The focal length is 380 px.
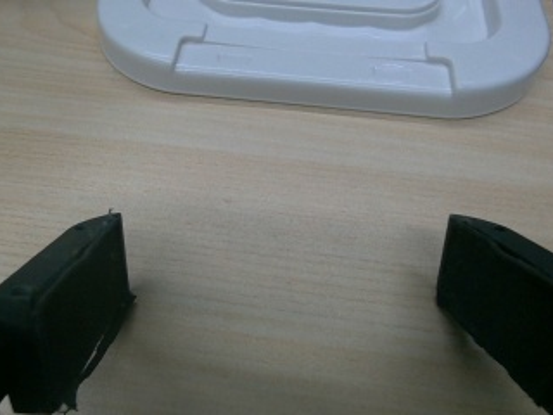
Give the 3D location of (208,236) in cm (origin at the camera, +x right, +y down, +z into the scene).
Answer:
(-2.0, 0.8, 10.7)

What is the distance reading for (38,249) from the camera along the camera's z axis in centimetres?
10.0

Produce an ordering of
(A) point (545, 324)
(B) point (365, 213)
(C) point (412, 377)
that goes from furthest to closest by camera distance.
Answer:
(B) point (365, 213) > (C) point (412, 377) > (A) point (545, 324)

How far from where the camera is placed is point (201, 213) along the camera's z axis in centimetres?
11.0

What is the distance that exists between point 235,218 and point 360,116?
0.058 m

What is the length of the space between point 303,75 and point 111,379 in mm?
105

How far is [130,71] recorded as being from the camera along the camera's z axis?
0.130 metres

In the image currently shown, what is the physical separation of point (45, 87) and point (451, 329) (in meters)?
0.152

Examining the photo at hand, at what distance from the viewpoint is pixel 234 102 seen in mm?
132

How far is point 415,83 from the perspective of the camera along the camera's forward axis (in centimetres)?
12.6

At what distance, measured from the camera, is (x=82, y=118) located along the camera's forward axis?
125 mm

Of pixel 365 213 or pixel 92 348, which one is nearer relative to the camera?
pixel 92 348

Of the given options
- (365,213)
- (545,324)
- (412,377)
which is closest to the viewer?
(545,324)

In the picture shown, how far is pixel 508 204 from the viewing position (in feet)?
0.387

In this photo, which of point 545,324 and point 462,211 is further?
point 462,211

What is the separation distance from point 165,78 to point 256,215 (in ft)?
0.194

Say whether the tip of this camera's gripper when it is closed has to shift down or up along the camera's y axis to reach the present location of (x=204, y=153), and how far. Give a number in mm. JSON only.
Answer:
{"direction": "up", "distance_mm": 24}

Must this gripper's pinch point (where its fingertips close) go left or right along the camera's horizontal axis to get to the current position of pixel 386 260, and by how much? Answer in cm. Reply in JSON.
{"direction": "right", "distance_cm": 2.9}

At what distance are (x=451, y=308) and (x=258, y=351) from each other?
48mm

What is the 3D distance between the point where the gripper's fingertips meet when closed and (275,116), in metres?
0.041

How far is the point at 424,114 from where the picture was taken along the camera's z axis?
13.1 centimetres

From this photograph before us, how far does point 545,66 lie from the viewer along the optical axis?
0.149 metres

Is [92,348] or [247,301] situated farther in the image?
[247,301]

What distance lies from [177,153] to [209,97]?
2.6 centimetres

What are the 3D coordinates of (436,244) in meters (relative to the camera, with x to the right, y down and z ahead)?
(0.045, 0.011, 0.110)

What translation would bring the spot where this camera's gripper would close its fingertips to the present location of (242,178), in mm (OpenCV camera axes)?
(-11, -15, 4)

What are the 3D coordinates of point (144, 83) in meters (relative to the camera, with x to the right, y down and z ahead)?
(-0.047, -0.044, 0.131)
